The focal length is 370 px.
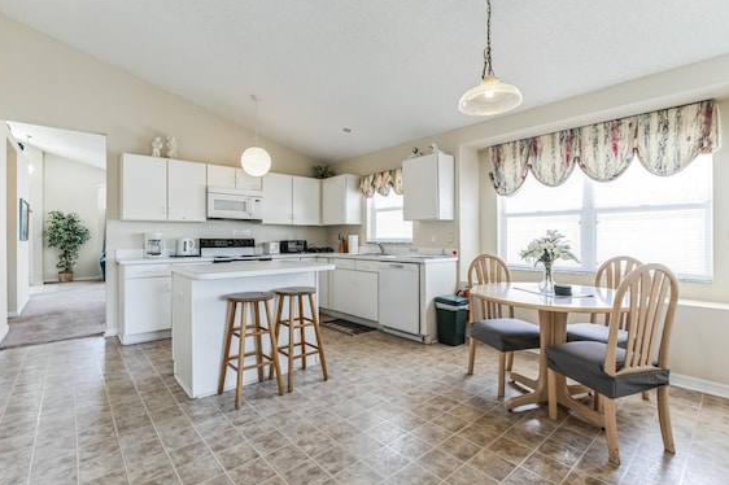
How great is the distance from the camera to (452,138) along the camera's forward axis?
14.2 ft

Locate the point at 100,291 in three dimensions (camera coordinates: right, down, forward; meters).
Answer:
(-5.32, 0.97, 7.42)

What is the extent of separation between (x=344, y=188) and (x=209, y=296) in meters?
3.14

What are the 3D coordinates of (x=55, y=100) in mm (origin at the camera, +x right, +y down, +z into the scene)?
(-3359, -1544, 3951)

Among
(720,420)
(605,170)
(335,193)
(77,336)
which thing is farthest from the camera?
(335,193)

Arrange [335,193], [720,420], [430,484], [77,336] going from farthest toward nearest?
[335,193] > [77,336] > [720,420] > [430,484]

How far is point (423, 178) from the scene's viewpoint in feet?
14.2

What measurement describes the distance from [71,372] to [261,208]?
279 cm

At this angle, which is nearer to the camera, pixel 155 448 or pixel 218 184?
pixel 155 448

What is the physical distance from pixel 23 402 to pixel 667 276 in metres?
4.05

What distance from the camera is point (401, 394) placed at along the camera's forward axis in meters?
2.70

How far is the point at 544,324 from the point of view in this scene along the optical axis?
2.44 m

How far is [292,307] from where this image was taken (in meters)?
2.84

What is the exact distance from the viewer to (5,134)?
4076 millimetres

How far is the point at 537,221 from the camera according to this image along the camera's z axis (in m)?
4.00

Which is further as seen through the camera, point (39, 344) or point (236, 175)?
point (236, 175)

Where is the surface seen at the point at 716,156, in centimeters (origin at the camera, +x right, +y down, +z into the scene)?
(272, -67, 290)

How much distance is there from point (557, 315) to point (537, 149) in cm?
208

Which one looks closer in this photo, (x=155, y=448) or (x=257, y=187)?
(x=155, y=448)

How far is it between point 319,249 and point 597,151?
3888 millimetres

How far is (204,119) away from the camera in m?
4.95

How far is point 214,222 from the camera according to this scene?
504cm

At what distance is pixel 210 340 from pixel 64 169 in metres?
8.95
